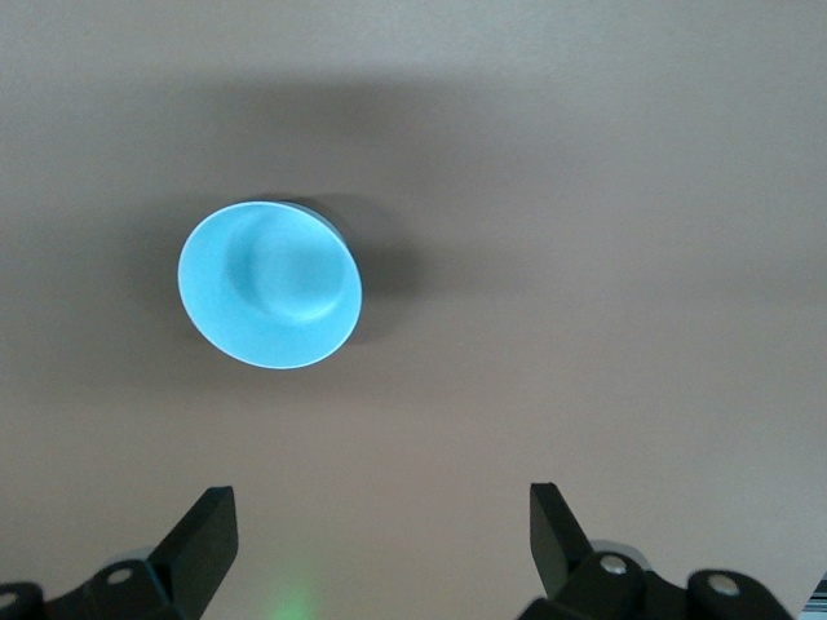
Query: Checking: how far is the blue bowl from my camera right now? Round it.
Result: Approximately 37 centimeters.
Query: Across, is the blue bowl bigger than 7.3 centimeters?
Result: Yes.
